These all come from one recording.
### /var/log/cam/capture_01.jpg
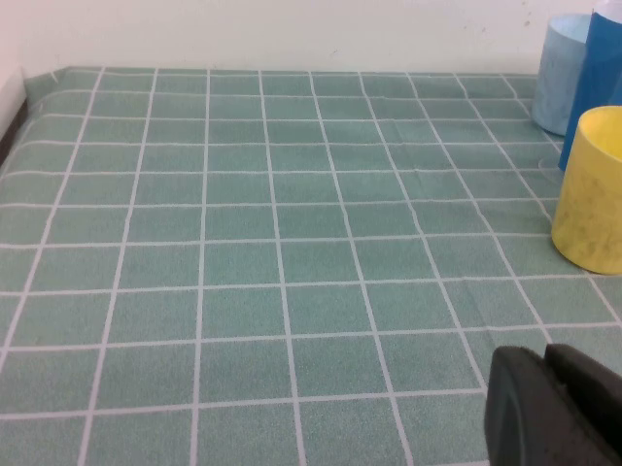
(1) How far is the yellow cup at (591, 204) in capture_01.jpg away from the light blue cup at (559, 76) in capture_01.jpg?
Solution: 18.9 centimetres.
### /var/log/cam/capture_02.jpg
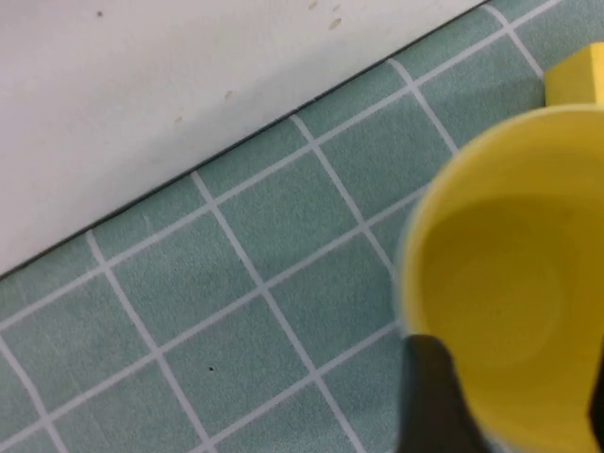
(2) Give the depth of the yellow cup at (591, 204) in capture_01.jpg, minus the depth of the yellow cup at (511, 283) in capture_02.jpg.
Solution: 13.9 centimetres.
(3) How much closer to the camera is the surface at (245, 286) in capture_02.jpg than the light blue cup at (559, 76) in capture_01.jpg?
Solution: 24.5 centimetres.
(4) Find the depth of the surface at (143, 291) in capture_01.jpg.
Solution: 35.5 centimetres.
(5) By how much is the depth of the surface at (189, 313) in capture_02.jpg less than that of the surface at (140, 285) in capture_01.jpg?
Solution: 9.4 centimetres.
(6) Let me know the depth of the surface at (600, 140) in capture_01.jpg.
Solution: 40.4 centimetres.
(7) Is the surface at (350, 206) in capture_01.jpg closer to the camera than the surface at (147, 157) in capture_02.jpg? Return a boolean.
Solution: False
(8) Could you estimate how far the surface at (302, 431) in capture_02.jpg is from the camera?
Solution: 25.5 centimetres.
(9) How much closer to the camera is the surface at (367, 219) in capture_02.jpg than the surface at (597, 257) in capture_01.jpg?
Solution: 11.5 centimetres.
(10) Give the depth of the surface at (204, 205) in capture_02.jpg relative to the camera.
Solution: 27.7 centimetres.
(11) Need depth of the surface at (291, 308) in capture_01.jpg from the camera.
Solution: 35.3 centimetres.
